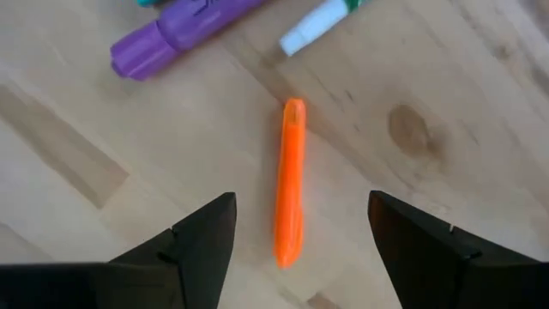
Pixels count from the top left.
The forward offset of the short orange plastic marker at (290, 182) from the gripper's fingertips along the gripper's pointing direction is 1.1 in.
